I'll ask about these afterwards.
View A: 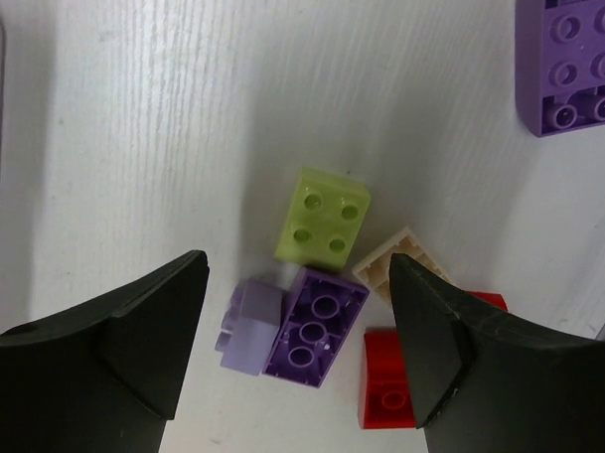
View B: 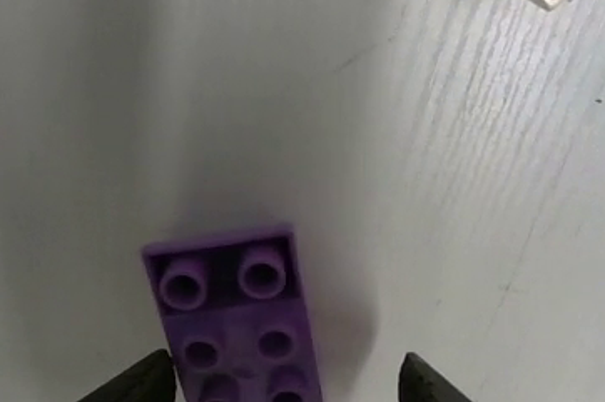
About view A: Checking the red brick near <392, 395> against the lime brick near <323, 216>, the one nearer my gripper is the lime brick.
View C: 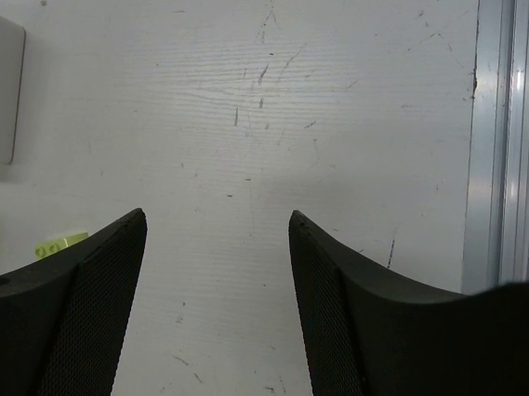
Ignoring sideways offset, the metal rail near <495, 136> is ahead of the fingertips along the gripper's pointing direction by 121 mm.
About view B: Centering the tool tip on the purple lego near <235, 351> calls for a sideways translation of 10 mm to the left.
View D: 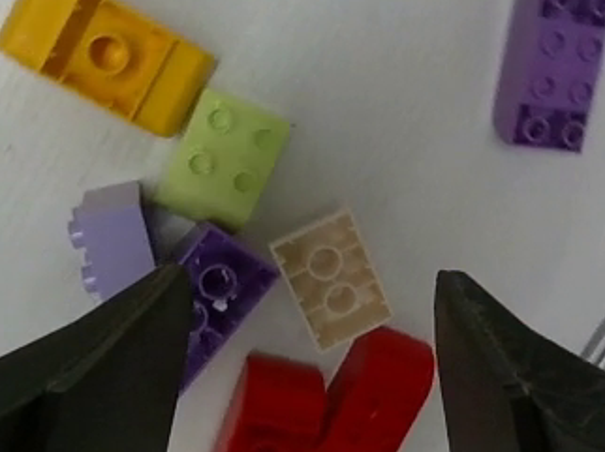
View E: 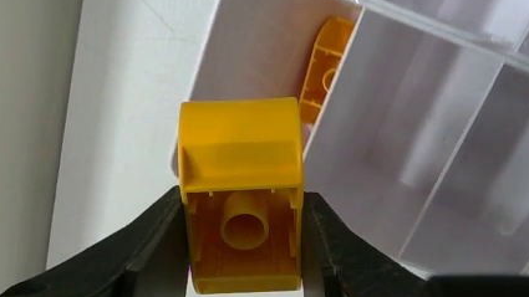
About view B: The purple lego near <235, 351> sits 140 mm from the camera.
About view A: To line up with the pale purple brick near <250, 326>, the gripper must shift left.
